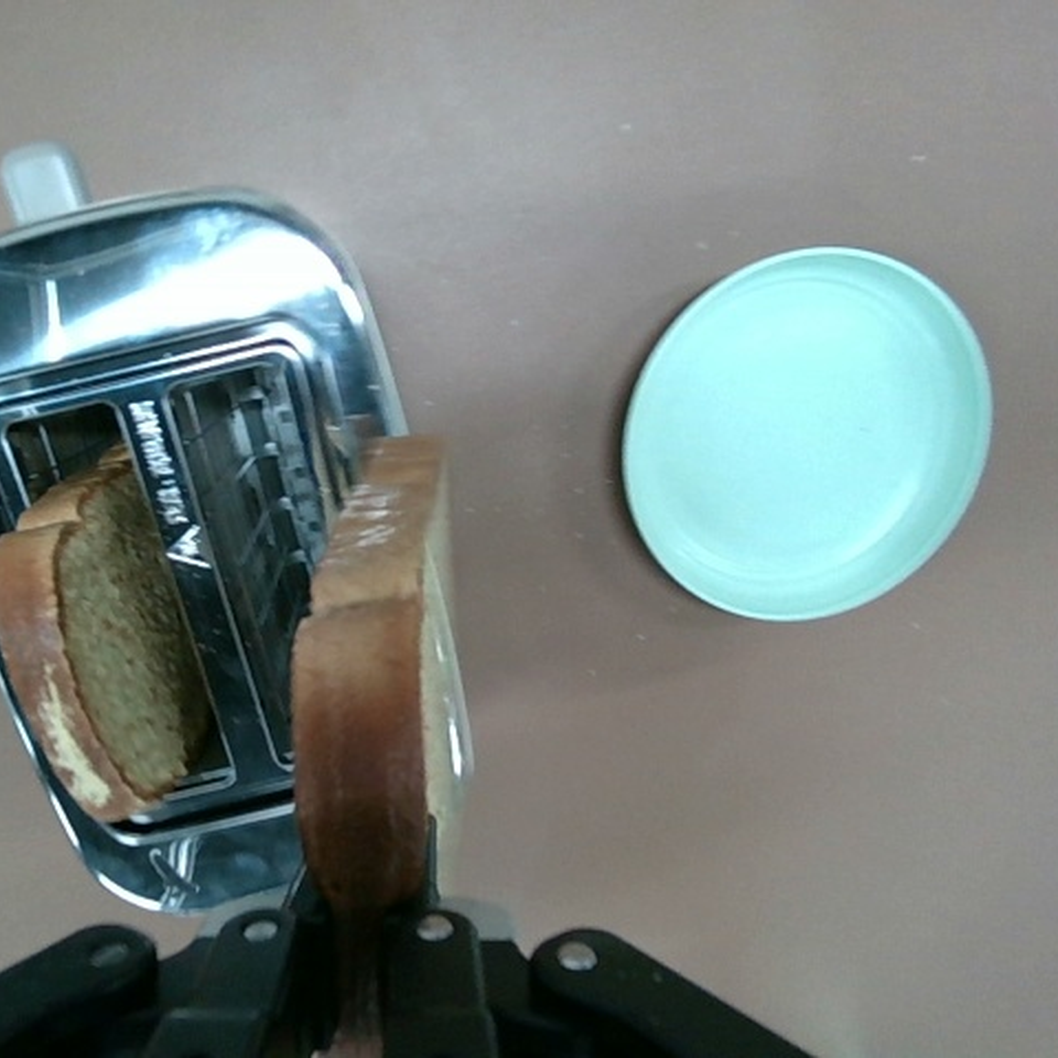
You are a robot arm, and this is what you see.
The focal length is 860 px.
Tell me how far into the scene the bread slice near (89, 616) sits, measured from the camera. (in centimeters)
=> It's roughly 25.5 cm from the lens.
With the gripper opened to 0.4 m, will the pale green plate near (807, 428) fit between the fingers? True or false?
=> True
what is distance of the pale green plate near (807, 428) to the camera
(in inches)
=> Close to 18.4 in.
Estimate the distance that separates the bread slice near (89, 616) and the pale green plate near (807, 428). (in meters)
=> About 0.385 m, straight-line.
